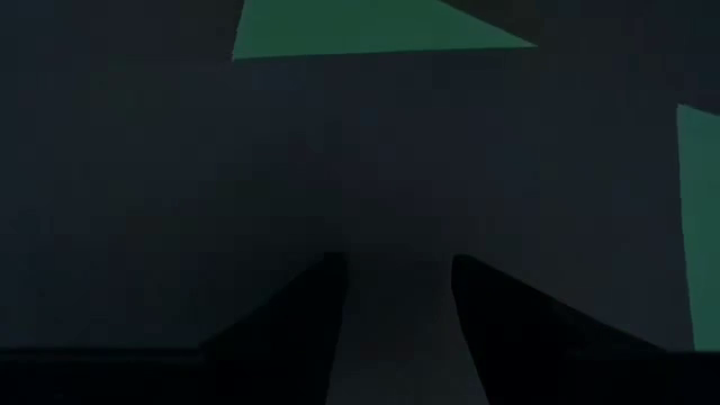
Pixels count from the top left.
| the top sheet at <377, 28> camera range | 4.3 inches. |
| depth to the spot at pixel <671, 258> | 5.3 inches. |
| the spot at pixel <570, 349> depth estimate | 2.2 inches. |
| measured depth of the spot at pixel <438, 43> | 4.5 inches. |
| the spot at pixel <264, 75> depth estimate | 4.0 inches. |
